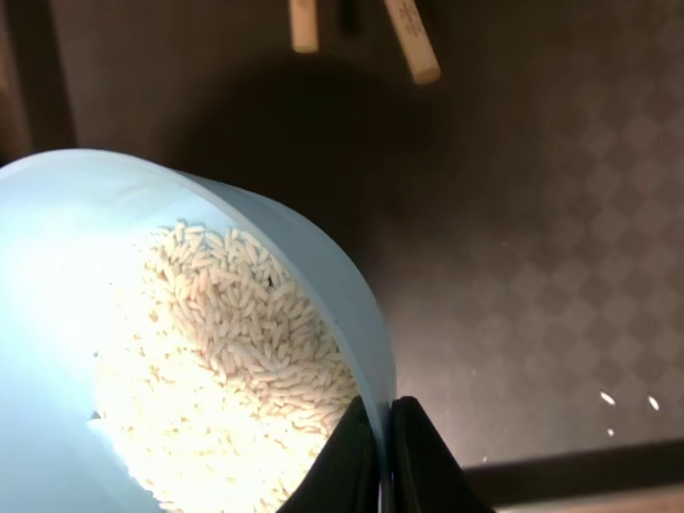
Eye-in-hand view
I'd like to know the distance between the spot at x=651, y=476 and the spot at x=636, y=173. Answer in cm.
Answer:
Best guess: 12.3 cm.
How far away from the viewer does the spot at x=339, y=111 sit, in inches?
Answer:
The spot at x=339, y=111 sits about 7.6 in away.
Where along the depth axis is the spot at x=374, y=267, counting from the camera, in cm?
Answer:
It's 19.4 cm away.
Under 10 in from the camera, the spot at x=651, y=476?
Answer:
yes
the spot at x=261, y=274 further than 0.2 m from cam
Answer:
no
